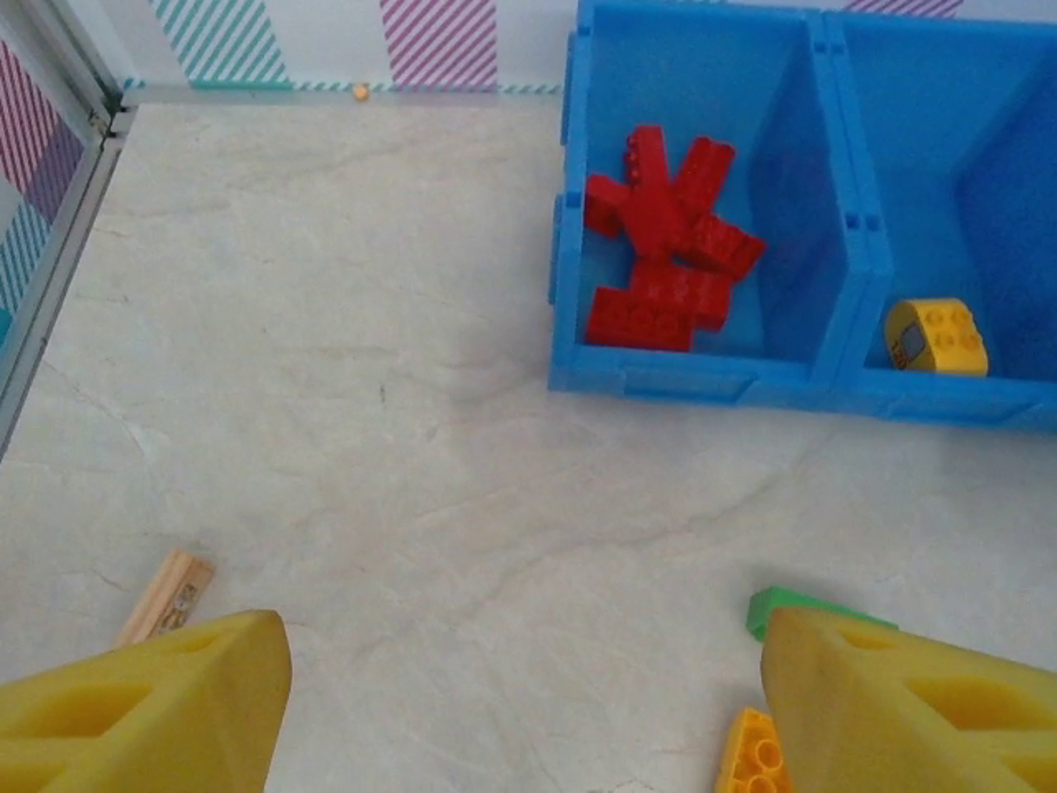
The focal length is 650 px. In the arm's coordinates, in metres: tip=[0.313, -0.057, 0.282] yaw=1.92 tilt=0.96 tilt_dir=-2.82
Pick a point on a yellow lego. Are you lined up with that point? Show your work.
Yellow lego: at (930, 334)
Spot straight below the gripper: (503, 721)
Offset right in the picture: about 0.250 m
Offset up in the picture: about 0.201 m
Picture right, in the arm's axes = (cos(yaw), sin(yaw)) = (cos(1.92), sin(1.92)) = (-0.342, 0.940)
Picture up, in the arm's axes = (-sin(yaw), cos(yaw)) = (-0.940, -0.342)
Move = offset right * picture right + offset up * picture up = 0.250 * (-0.342, 0.940) + 0.201 * (-0.940, -0.342) = (-0.274, 0.166) m
Target = tip + move = (0.313, -0.057) + (-0.274, 0.166) = (0.039, 0.109) m
Distance to move = sqrt((-0.274)^2 + 0.166^2) = 0.320 m
Lined up (within 0.02 m)? 0.320 >= 0.02, so no
